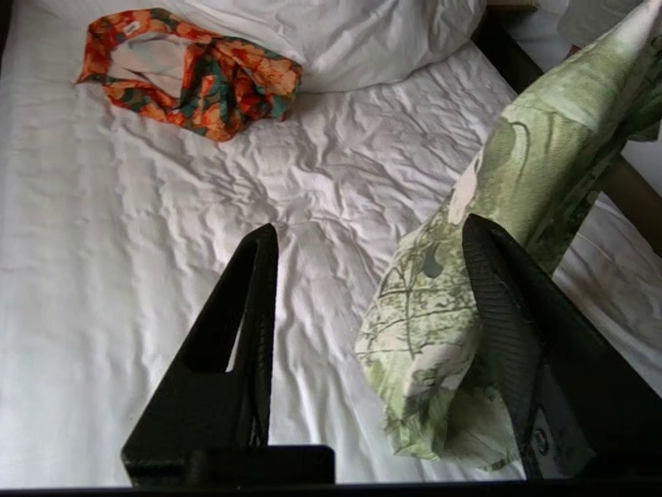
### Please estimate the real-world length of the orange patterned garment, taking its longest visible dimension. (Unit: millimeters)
I'd guess 448 millimetres.

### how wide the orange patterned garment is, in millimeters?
Looks like 195 millimetres.

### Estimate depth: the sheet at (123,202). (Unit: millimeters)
752 millimetres or so.

